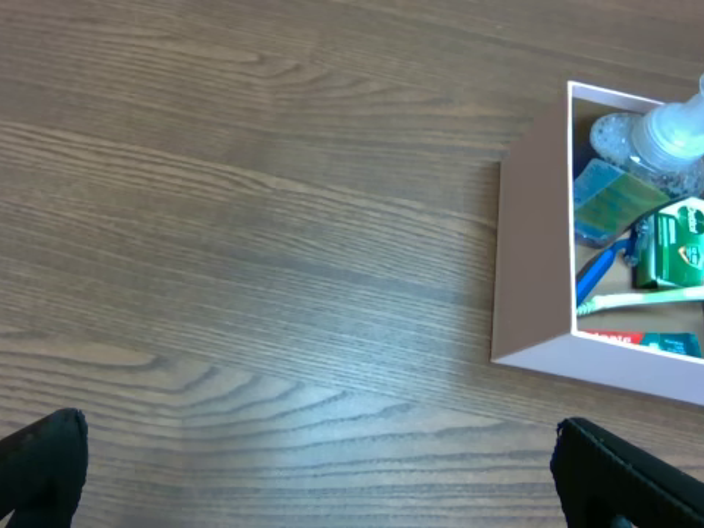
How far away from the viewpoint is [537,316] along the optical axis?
1.014ft

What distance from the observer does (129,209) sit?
1.171 feet

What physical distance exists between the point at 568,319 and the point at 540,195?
10.5 cm

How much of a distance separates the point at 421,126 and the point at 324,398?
0.831 feet

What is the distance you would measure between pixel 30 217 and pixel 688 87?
2.067 feet

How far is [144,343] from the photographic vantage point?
324 millimetres

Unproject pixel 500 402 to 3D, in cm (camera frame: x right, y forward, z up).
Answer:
(10.9, 35.6, -10.2)

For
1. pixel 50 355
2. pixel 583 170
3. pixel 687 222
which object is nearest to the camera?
pixel 50 355

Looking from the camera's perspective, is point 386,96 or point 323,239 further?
point 386,96

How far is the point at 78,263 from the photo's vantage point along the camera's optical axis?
0.335 meters

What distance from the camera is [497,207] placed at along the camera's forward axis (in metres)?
0.418

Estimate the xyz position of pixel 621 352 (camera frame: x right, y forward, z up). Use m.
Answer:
(0.155, 0.283, -0.051)

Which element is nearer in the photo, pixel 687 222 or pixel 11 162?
pixel 11 162

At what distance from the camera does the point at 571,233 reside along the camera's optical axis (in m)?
0.293

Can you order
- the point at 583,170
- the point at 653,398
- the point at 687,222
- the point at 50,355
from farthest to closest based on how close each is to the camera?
1. the point at 687,222
2. the point at 653,398
3. the point at 583,170
4. the point at 50,355

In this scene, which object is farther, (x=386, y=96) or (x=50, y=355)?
(x=386, y=96)

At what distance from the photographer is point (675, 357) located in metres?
0.276

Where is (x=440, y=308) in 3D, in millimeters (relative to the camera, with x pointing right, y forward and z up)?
(68, 374, -35)

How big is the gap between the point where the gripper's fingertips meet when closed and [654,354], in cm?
25.3

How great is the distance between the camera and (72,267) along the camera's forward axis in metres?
0.333

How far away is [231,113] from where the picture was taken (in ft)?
1.324

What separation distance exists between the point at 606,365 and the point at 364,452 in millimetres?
169

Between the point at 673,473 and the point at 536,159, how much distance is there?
0.322 metres

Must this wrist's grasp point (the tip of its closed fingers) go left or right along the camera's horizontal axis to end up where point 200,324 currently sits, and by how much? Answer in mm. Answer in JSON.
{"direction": "left", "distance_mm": 103}

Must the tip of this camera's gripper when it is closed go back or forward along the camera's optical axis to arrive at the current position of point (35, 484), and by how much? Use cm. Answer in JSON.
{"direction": "back", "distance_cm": 1.9}

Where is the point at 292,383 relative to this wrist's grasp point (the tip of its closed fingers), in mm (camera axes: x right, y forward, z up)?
(-36, 238, -50)

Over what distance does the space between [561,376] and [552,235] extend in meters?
0.124
